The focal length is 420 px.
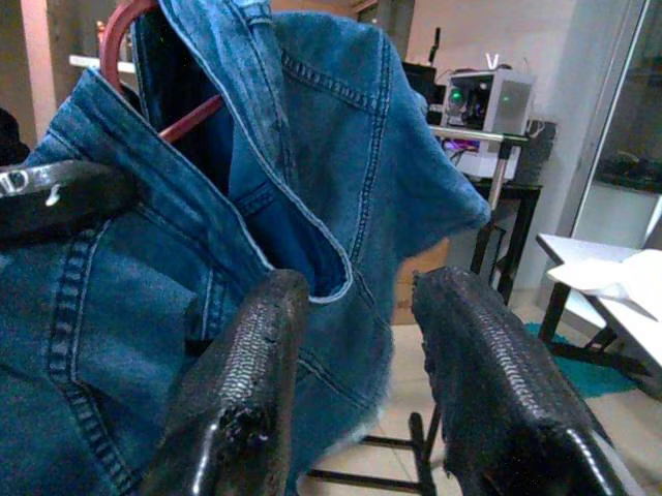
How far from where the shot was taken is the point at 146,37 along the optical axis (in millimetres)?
218

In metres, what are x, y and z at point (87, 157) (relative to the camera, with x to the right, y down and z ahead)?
(-0.111, -0.038, 0.190)

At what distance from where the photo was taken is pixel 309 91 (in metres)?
0.272

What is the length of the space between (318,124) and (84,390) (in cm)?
20.1

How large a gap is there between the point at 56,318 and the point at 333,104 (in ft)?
0.660

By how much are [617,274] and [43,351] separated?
0.688 meters

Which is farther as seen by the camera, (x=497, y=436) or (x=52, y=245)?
(x=52, y=245)

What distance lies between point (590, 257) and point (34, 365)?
818 millimetres

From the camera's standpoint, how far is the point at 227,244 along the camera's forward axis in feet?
0.678

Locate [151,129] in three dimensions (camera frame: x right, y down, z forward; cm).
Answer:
(-8.4, -5.3, 19.6)

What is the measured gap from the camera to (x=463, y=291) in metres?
0.082

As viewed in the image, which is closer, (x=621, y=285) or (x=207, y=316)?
(x=207, y=316)

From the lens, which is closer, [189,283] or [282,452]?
[282,452]

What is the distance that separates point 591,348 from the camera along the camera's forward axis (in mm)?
890

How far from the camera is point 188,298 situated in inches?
8.08

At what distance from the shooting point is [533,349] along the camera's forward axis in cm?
6.6

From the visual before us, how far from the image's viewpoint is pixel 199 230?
208 millimetres

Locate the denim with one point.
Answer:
(309,155)
